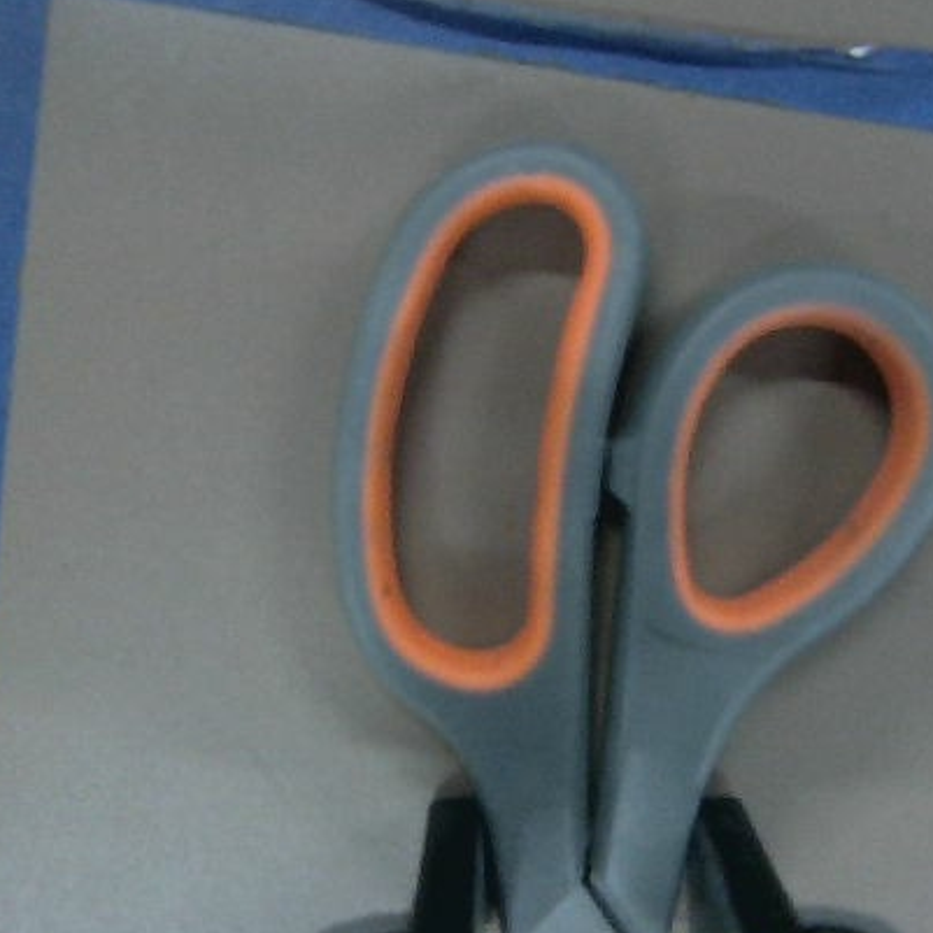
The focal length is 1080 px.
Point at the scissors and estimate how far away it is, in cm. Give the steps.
Position in the image: (589, 875)
Opposite edges: (340, 441), (761, 684)
Span in pixels = √((761 - 340)² + (684 - 441)²) = 486 px
Actual span ≈ 6.2 cm
Depth = focal length · actual span / span in pixels = 1080 · 6.2 / 486 = 13.8 cm
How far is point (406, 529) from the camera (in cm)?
14.1
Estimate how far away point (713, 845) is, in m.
0.142
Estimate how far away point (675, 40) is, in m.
0.137
